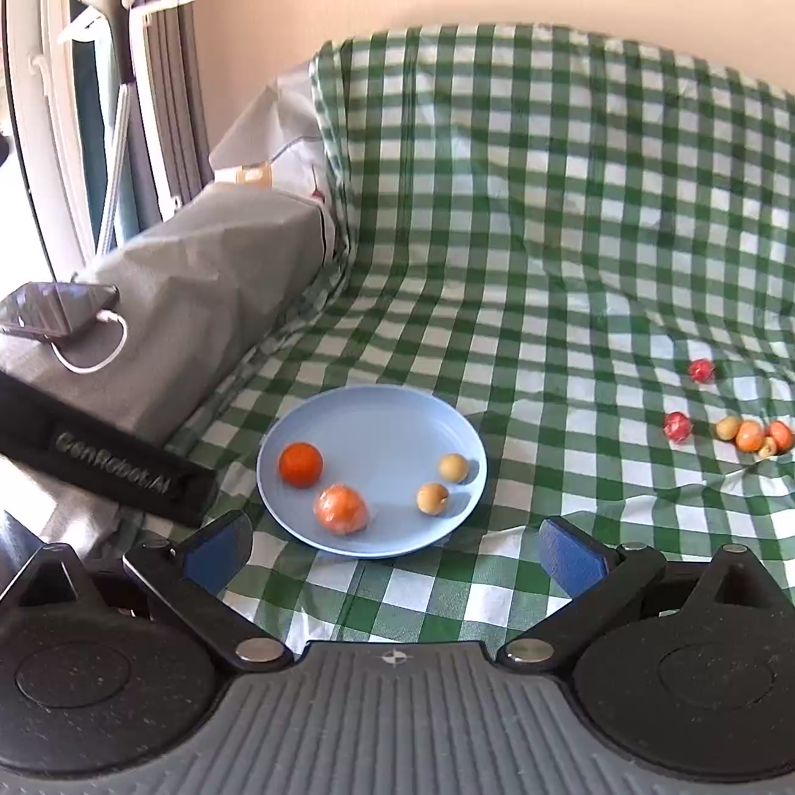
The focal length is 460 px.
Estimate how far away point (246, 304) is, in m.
0.474
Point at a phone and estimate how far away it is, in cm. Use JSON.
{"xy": [38, 310], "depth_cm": 31.0}
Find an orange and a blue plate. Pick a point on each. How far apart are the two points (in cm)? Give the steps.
Orange: at (300, 462), depth ≈ 37.2 cm
Blue plate: at (381, 440), depth ≈ 42.0 cm
Offset across the image ≈ 6.8 cm
Depth offset = 42.0 − 37.2 = 4.8 cm
Straight-line distance = √(offset across the image² + depth offset²) = √(6.8² + 4.8²) = 8.3 cm
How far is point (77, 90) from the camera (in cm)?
58.1
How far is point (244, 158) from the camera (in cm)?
68.1
